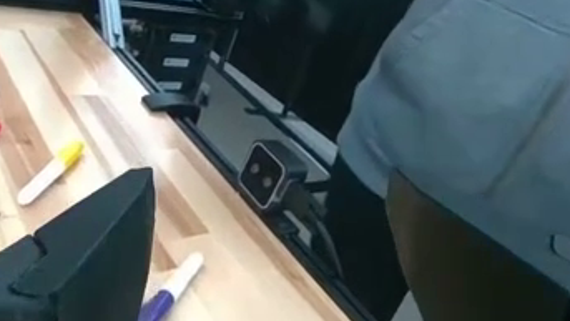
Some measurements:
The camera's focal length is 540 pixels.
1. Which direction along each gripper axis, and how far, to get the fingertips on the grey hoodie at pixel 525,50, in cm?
22.7 cm to the right; 5.3 cm down; 32.0 cm forward
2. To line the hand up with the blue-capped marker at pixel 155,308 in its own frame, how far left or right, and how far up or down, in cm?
5.3 cm to the left; 16.8 cm down
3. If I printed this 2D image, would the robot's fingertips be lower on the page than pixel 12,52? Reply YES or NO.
YES
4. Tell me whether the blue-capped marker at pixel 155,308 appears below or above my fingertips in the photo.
below
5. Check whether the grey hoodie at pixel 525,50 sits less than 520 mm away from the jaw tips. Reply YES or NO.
YES
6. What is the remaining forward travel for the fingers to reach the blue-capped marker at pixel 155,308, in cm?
15.9 cm
